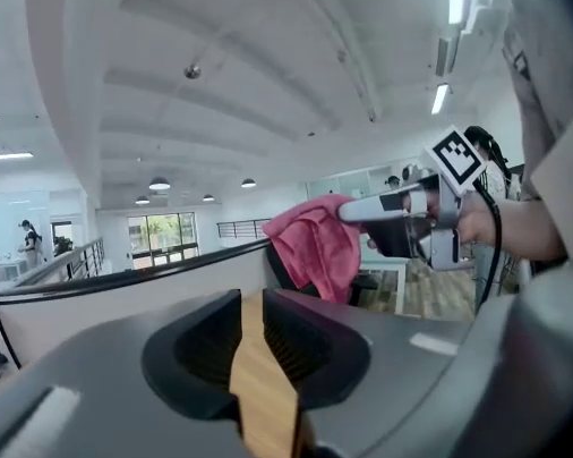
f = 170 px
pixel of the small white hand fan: can't see any small white hand fan
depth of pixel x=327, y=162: 18.2 ft
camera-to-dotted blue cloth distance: not in view
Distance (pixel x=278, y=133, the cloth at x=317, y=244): 18.6 ft
